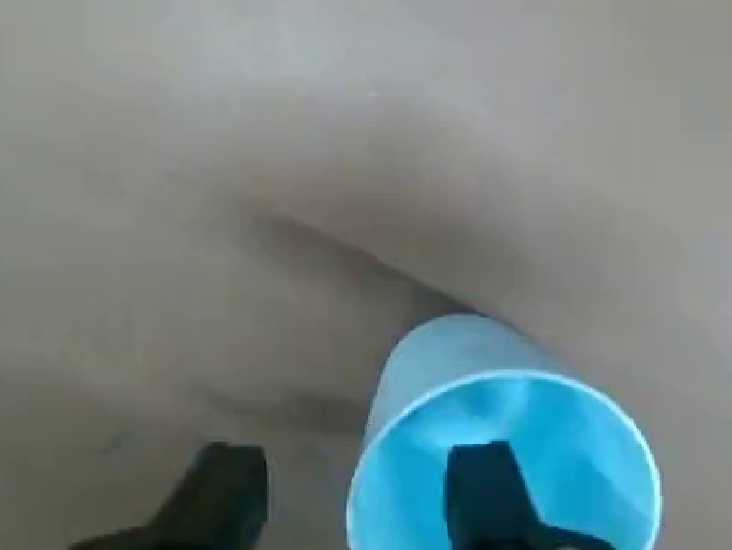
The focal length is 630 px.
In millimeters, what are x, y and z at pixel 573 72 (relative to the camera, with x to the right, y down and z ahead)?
(70, -69, 210)

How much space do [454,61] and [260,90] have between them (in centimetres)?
6.6

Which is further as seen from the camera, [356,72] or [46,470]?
[46,470]

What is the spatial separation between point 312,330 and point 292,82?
8.6 centimetres

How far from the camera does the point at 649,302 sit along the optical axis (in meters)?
0.227

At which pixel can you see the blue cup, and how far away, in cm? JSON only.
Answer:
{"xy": [558, 433], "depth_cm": 20.9}

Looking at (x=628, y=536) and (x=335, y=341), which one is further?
(x=335, y=341)

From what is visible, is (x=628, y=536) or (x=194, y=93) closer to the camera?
(x=628, y=536)

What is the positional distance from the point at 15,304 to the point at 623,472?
8.10 inches

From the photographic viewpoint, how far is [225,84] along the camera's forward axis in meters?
0.211

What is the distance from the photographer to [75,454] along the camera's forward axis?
0.239 metres

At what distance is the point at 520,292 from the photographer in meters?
0.226

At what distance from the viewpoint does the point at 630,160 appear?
0.216 m

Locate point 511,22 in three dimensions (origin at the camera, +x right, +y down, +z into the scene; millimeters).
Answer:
(48, -84, 206)

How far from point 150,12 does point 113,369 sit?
12.4 centimetres

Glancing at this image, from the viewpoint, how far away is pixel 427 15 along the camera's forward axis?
8.12 inches

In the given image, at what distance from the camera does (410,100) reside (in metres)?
0.212

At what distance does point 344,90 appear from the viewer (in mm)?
211
